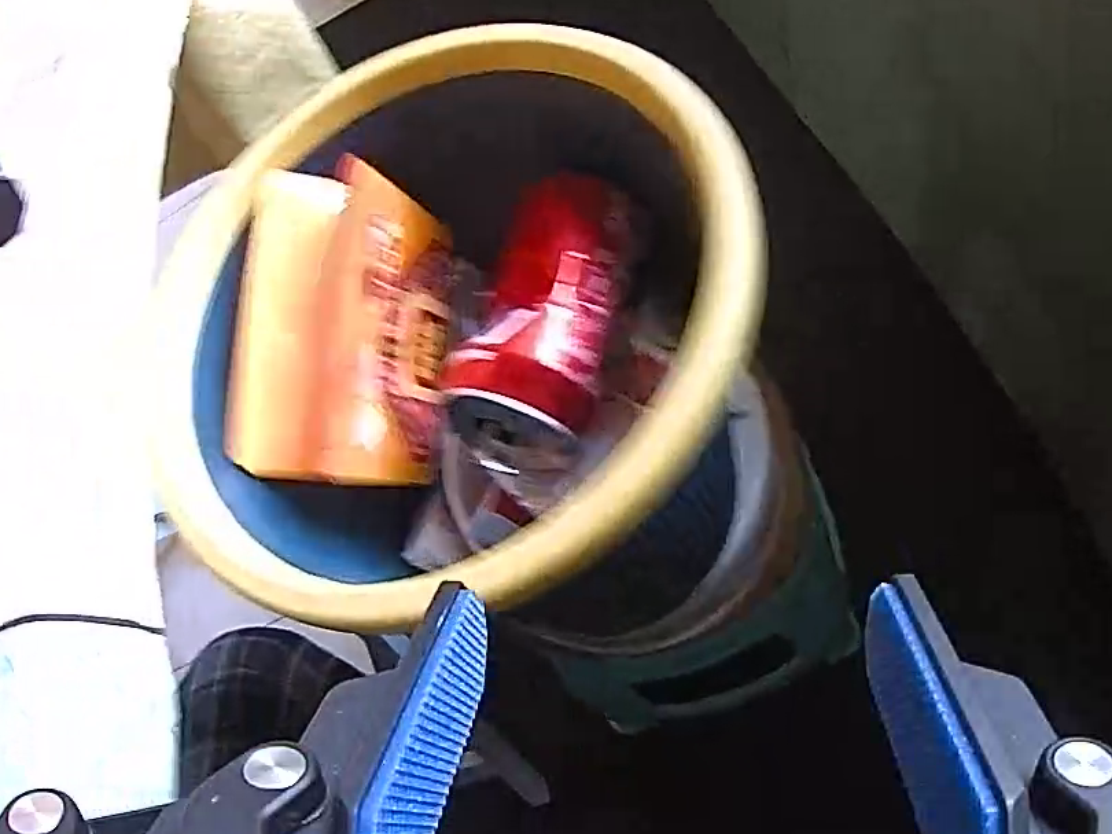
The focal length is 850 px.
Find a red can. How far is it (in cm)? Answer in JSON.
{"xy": [523, 386], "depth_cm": 29.1}
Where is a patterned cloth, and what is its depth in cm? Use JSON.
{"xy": [257, 683], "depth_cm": 42.9}
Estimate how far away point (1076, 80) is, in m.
0.427
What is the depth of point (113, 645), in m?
0.210
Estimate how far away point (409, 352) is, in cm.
31.0
